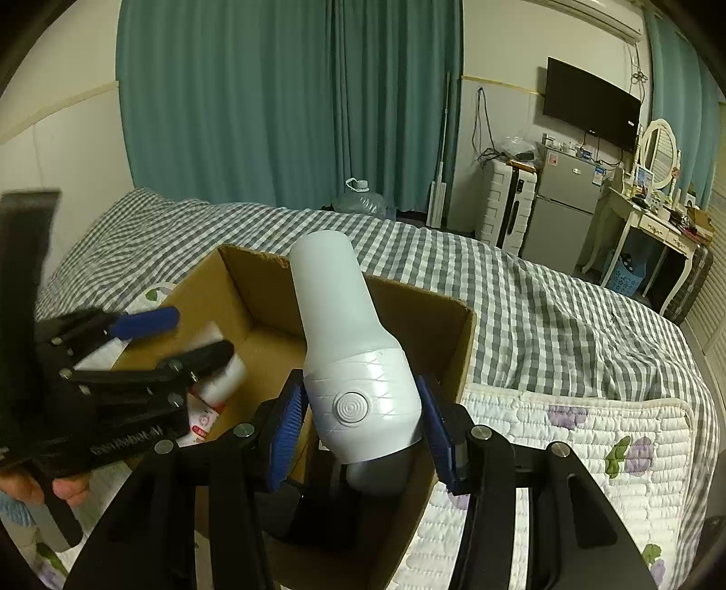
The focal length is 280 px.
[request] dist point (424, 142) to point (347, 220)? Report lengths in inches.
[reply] Roughly 68.6 inches in a straight line.
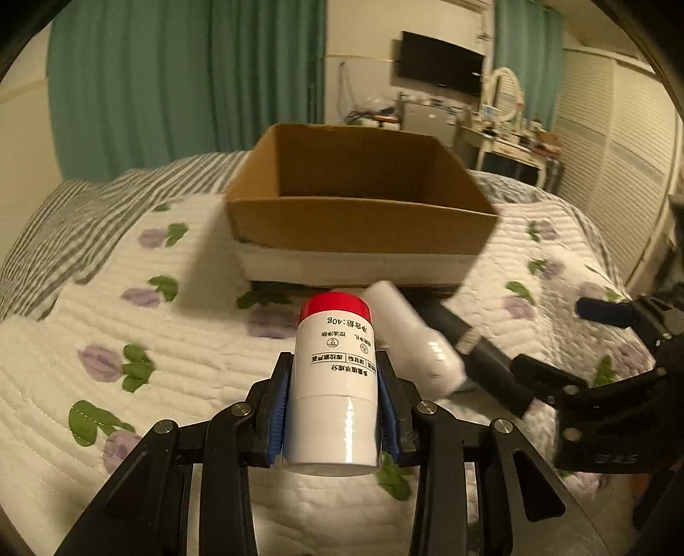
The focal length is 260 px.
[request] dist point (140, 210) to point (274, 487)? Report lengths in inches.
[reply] Roughly 15.4 inches in a straight line.
